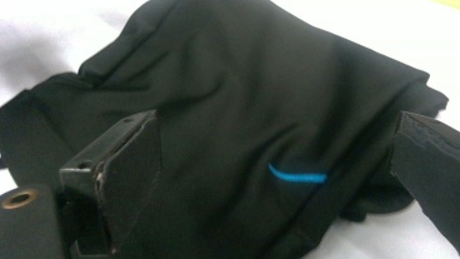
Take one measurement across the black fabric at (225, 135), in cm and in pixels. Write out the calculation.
True span: about 20.7 cm
Edges: (81, 67), (382, 211)
Span in pixels = sqrt((382 - 81)^2 + (211 - 67)^2) = 334 px
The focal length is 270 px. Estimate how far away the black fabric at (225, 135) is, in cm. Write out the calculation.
Distance = focal length * true span / span in pixels = 270 * 20.7 / 334 = 16.7 cm
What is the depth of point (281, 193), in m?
0.14
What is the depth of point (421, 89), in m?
0.17
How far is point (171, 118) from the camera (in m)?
0.17
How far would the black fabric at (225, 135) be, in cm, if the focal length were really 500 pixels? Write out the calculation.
Distance = focal length * true span / span in pixels = 500 * 20.7 / 334 = 31.0 cm
